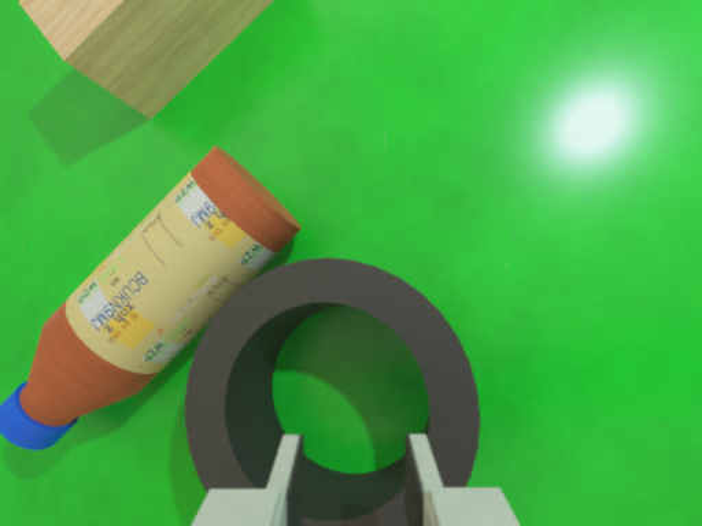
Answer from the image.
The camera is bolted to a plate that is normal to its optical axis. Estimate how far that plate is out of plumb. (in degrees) 76°.
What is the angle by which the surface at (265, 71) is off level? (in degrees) 0°.
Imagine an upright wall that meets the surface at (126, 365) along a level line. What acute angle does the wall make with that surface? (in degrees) 35°.
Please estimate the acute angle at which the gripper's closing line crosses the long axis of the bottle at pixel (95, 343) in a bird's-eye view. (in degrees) 43°.
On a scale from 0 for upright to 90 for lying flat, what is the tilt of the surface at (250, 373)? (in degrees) 0°.
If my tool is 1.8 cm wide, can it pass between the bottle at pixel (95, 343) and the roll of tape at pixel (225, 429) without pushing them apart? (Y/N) N.
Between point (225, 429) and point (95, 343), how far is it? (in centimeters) 6.5 cm.
